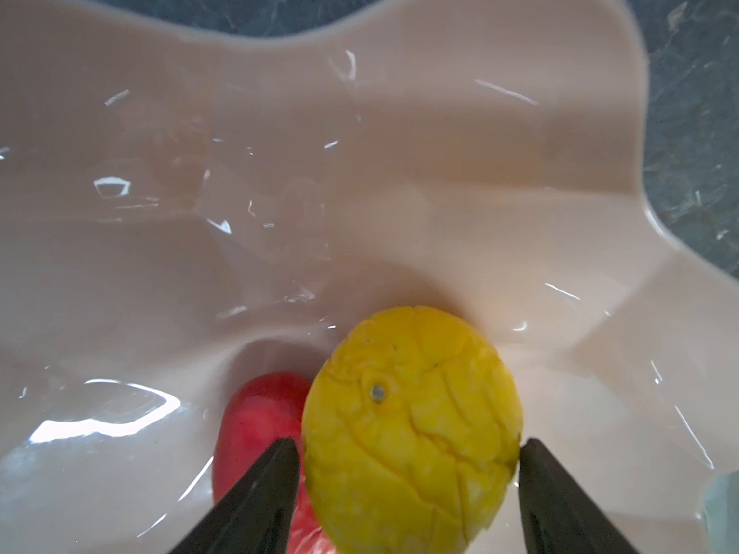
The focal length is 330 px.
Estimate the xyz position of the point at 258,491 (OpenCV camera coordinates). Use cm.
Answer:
(-2.4, 4.4, 7.5)

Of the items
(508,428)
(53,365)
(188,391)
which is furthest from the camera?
(188,391)

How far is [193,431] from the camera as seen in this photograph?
0.455ft

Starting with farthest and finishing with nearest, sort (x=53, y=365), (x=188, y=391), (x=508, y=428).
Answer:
1. (x=188, y=391)
2. (x=53, y=365)
3. (x=508, y=428)

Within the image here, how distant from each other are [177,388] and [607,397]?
6.01 inches

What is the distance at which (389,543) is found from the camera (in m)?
0.076

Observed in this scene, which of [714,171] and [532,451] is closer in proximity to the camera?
[532,451]

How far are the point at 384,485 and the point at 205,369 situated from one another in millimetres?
86

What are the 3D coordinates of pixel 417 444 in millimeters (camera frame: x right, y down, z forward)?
(12, 36, 77)

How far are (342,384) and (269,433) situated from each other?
0.043 meters

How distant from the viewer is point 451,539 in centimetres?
7.3

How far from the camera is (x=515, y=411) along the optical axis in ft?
0.269

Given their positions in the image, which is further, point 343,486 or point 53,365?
point 53,365

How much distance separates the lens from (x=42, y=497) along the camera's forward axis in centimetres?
11.8

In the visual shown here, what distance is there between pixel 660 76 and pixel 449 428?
13.0 cm

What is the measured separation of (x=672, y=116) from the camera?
0.106 metres

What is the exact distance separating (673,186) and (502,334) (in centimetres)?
8.5

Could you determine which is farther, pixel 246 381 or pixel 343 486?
pixel 246 381

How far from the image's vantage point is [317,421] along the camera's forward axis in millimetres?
88

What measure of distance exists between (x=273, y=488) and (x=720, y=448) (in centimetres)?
12.1

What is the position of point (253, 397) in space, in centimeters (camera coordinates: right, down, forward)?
(-3.9, 3.9, 11.9)

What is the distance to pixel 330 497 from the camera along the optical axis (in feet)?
0.269

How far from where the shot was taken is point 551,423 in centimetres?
12.0
